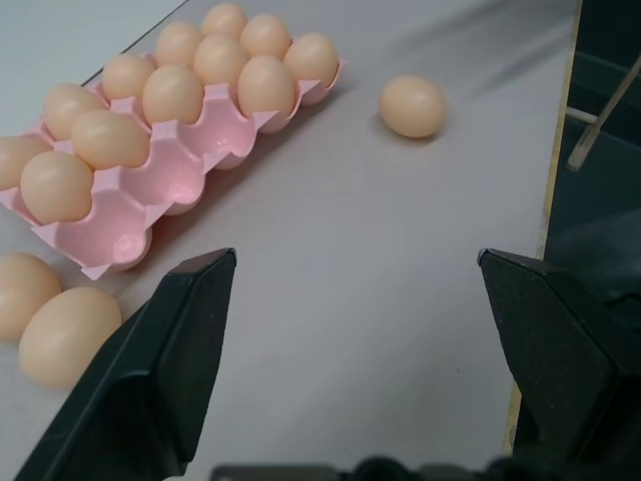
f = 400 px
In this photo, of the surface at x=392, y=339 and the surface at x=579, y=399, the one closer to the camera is the surface at x=579, y=399.
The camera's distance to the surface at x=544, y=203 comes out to 23.5 cm.
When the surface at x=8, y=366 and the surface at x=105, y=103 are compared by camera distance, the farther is the surface at x=105, y=103.
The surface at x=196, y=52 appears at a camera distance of 26.7 cm.
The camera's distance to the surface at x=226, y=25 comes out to 30.2 cm.
